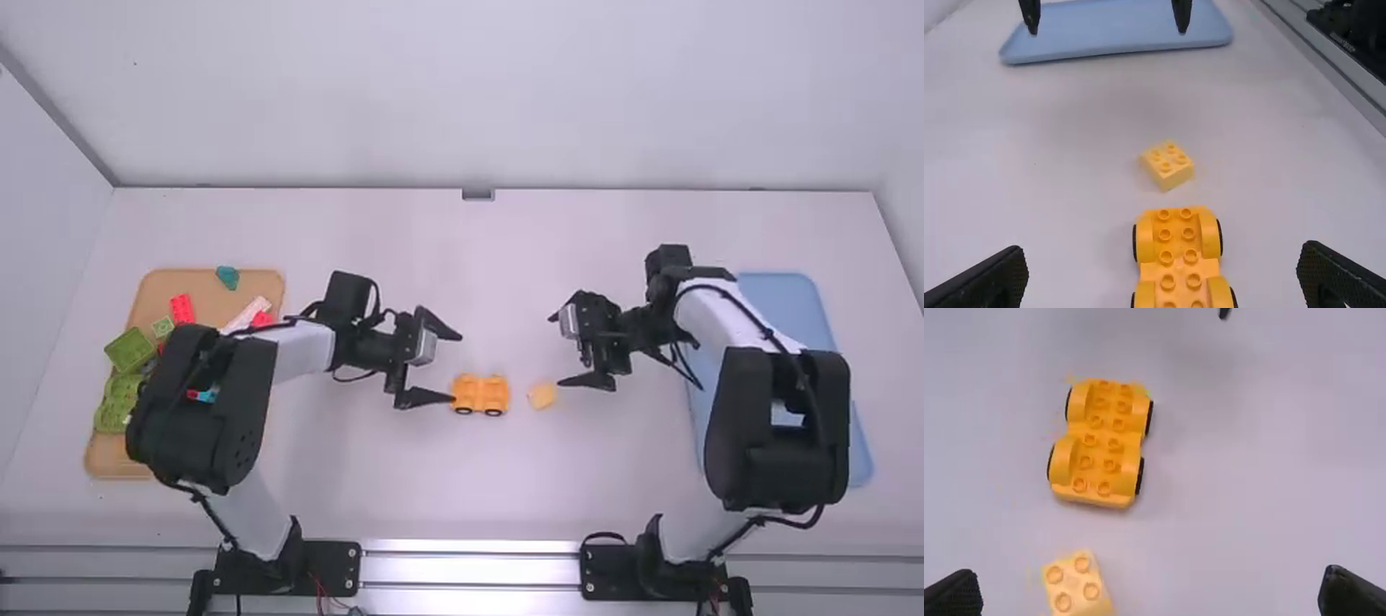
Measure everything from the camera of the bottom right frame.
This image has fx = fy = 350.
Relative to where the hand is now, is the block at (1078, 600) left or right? Left.
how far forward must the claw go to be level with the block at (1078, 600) 71 millimeters.
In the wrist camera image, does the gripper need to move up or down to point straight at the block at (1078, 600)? Down.
